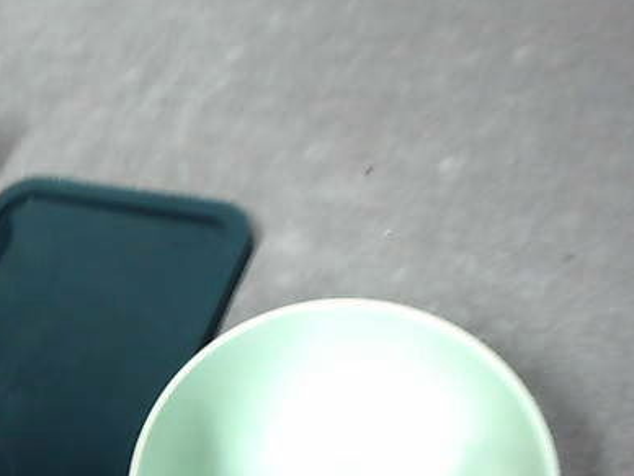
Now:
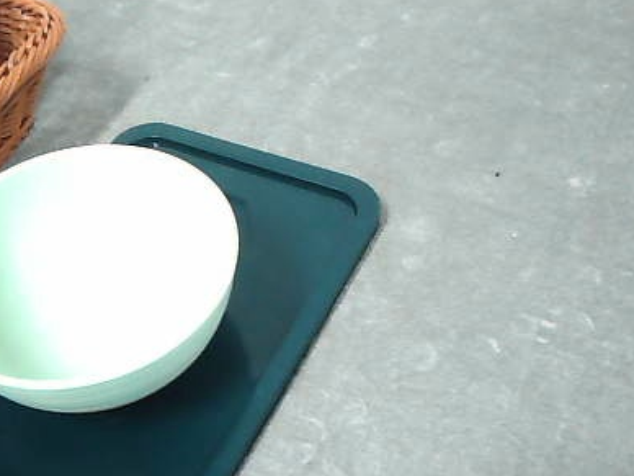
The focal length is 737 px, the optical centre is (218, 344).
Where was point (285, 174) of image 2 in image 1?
[156, 208]
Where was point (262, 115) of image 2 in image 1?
[136, 149]
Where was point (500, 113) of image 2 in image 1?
[370, 104]
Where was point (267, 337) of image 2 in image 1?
[145, 384]
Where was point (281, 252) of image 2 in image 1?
[157, 291]
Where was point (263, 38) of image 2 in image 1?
[136, 68]
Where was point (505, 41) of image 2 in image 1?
[373, 26]
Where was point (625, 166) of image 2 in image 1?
[497, 138]
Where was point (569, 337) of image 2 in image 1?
hidden
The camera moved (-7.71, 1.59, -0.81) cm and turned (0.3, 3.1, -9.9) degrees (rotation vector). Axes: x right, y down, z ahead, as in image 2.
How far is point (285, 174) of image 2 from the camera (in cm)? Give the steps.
Same point in image 1: (156, 208)
Lens distortion: small
With the camera's turn undone = (156, 208) rotated by (-0.3, -3.1, 9.9) degrees = (140, 199)
Parallax in x = 140 - 285 = -145 px
Pixels from centre = 140 - 218 = -78 px
Depth = (focal length · move right - pixels from centre · move ahead) / parallax = (737 · (-7.71) - (-78) · (-0.81)) / (-145) = (-5682.27 - 63.18) / (-145) = -5745.45 / (-145) = 39.6 cm
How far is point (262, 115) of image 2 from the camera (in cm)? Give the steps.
Same point in image 1: (136, 149)
Lens distortion: small
With the camera's turn undone = (136, 149) rotated by (-0.3, -3.1, 9.9) degrees = (130, 137)
Parallax in x = 130 - 262 = -132 px
Pixels from centre = 130 - 218 = -88 px
Depth = (focal length · move right - pixels from centre · move ahead) / parallax = (737 · (-7.71) - (-88) · (-0.81)) / (-132) = (-5682.27 - 71.28) / (-132) = -5753.55 / (-132) = 43.6 cm
